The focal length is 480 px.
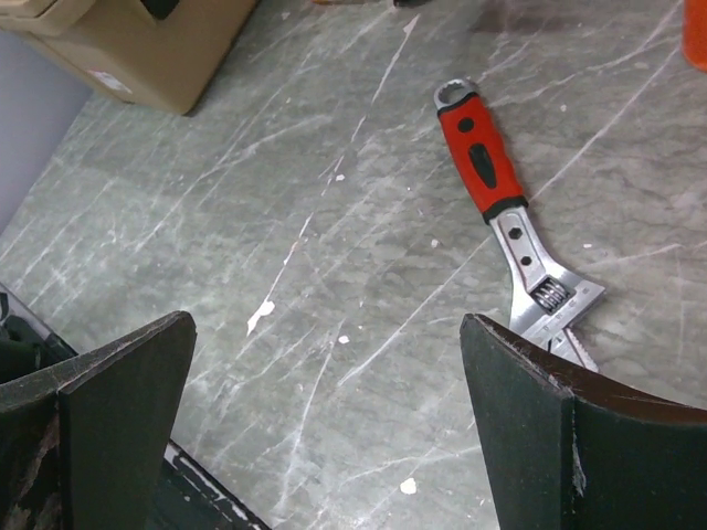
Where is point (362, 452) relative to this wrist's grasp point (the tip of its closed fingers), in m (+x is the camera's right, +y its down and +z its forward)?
(0.014, 0.103, 0.160)

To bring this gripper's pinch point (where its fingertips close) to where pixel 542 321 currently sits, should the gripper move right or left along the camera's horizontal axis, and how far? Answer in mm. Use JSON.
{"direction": "right", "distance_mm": 116}

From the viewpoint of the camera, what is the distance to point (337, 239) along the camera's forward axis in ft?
1.263

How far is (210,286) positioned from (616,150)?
1.104 feet

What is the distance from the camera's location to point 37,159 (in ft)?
2.248

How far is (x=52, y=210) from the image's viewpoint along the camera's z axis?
62.1cm

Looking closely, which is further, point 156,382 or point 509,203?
point 509,203

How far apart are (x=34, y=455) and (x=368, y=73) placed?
429 mm

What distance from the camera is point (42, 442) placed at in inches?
2.94

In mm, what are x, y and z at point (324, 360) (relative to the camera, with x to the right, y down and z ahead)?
(-22, 69, 348)

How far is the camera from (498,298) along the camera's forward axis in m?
0.307

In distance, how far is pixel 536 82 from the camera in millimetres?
357

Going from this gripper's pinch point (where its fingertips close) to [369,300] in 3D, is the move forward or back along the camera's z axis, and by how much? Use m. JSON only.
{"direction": "forward", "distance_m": 0.201}

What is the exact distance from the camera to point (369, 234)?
0.373 m

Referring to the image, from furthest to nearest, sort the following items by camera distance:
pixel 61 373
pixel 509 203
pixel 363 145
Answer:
pixel 363 145
pixel 509 203
pixel 61 373

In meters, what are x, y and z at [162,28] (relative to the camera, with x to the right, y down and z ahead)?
(-0.193, -0.239, 0.476)

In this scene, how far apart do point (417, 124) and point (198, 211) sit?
0.767 ft

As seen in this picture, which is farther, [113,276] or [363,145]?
[113,276]

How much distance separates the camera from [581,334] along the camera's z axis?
277 mm

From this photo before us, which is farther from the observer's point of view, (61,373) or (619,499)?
(61,373)

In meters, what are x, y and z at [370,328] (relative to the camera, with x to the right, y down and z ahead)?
(0.012, 0.045, 0.341)

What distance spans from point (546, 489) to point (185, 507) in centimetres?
33.9

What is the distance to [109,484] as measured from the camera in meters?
0.096

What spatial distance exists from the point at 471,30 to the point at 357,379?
30.5cm

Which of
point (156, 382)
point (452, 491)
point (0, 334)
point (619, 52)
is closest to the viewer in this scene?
point (156, 382)

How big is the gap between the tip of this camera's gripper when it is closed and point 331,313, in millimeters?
212

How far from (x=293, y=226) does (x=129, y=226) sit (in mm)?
226
